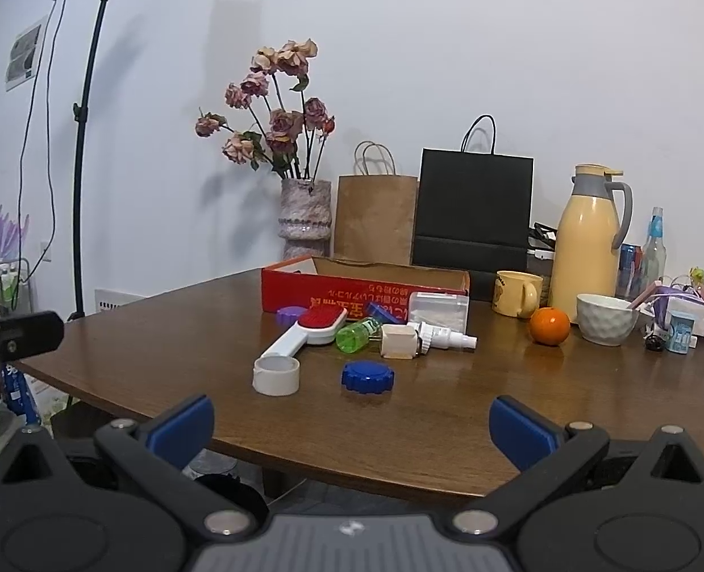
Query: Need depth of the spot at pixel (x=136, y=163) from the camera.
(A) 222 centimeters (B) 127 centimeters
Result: B
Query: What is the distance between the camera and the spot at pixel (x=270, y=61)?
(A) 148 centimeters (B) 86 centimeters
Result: B
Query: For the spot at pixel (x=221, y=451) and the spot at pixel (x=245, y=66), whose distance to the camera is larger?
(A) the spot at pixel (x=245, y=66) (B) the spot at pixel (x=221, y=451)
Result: A
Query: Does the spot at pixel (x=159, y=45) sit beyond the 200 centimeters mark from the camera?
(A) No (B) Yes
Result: A
